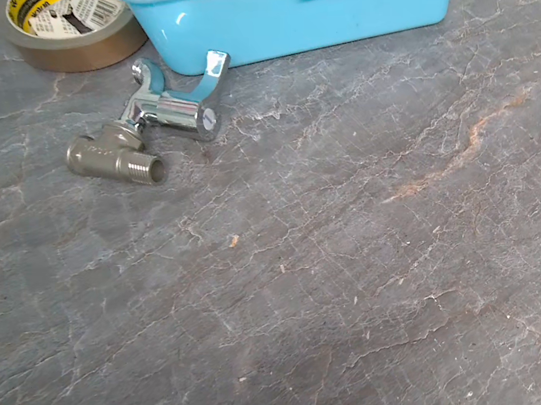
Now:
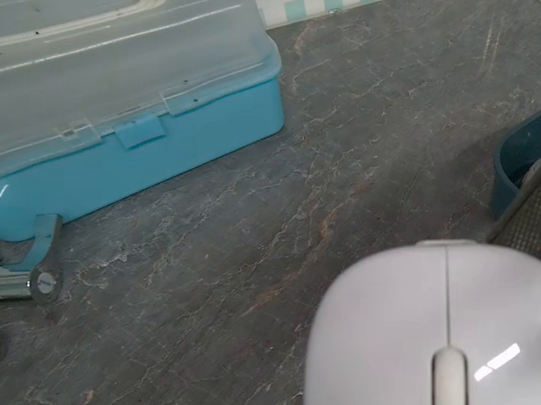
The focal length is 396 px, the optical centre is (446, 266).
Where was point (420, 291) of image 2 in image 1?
moved
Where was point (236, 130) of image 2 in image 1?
[402, 8]
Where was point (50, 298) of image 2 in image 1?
[209, 137]
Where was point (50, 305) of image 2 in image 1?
[207, 144]
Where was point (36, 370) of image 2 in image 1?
[190, 202]
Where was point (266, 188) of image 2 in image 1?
[419, 79]
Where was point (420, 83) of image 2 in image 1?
out of view
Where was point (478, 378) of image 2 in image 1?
moved
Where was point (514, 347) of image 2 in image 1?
moved
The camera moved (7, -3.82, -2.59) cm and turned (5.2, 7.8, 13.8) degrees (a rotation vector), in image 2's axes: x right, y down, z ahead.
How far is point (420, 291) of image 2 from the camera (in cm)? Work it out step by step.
In image 1: it moved, so can't triangulate
Depth: about 7.2 cm
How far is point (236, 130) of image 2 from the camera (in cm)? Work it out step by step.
In image 1: (402, 8)
Lens distortion: small, but non-square pixels can throw off triangulation
Depth: about 38.2 cm
